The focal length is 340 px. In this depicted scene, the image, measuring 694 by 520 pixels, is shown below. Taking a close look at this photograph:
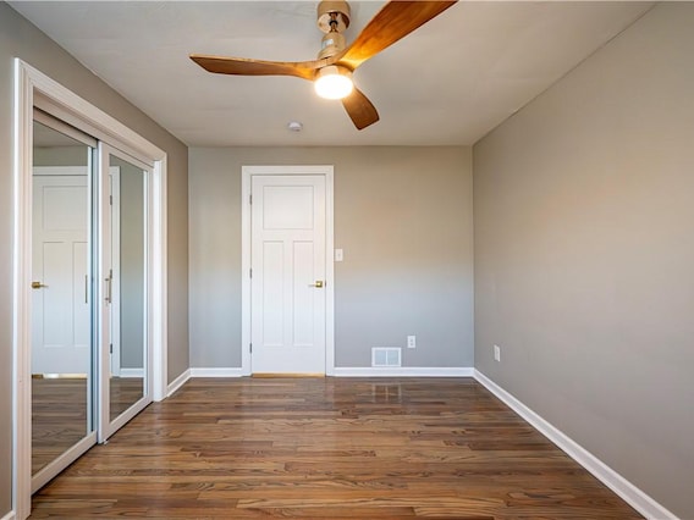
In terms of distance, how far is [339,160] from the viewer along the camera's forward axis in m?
3.49

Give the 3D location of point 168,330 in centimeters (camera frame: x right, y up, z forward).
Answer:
(-157, -62, 306)

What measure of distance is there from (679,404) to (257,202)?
10.9 feet

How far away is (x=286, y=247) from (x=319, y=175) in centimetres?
80

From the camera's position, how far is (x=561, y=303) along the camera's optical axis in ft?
7.07

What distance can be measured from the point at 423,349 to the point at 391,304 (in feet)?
1.84

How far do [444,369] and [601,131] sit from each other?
249 centimetres

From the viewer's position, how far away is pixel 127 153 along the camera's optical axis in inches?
100

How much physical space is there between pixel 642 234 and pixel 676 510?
1.20 meters

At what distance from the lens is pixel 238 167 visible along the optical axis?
351 centimetres

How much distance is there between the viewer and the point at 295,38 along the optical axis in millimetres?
1750

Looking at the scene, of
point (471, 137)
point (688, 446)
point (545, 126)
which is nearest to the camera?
point (688, 446)

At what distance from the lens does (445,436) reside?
231 centimetres

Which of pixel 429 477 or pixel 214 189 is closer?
pixel 429 477

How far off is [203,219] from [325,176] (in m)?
1.31

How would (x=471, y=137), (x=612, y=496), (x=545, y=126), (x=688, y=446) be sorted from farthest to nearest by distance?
(x=471, y=137) > (x=545, y=126) > (x=612, y=496) > (x=688, y=446)

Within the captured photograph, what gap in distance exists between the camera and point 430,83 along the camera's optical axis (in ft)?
7.25

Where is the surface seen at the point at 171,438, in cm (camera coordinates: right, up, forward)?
(-117, -120, 232)

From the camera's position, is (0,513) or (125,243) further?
(125,243)

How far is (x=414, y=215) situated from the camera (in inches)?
138

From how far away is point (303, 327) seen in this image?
11.5 feet

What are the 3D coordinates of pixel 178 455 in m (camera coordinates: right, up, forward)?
(-1.02, -1.20, 2.12)

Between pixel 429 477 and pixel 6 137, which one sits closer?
pixel 6 137
